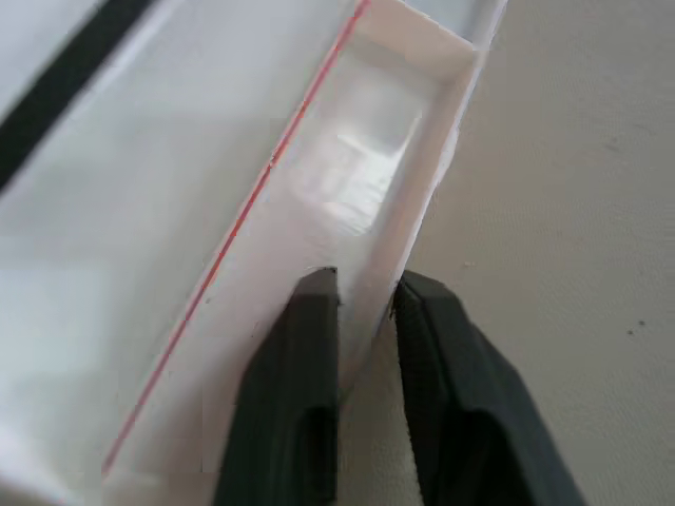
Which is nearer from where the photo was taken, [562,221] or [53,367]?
[53,367]

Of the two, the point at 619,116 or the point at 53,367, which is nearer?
the point at 53,367

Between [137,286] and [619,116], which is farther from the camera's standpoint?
[619,116]

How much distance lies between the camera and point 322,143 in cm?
11.7

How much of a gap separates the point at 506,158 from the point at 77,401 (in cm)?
12.3

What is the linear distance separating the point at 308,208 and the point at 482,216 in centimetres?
4.7

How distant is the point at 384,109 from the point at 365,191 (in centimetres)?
2.7

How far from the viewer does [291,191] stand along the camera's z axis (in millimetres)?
112

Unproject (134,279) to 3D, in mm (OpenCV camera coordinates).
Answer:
(-46, 6, 96)

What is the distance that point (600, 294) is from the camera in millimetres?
106

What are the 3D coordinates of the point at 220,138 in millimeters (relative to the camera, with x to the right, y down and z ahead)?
(-30, -31, 110)

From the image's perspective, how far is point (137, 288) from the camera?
0.314 feet

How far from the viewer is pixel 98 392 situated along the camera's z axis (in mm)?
89

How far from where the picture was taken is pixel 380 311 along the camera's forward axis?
10.5 cm

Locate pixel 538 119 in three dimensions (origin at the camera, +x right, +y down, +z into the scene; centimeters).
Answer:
(6.1, -4.1, 12.3)

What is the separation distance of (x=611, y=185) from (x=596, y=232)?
0.016 m

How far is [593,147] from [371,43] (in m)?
0.072

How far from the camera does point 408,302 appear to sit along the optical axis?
97 millimetres

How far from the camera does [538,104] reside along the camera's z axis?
4.92 inches

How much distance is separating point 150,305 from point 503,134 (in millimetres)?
106

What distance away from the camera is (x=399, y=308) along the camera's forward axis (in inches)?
4.00
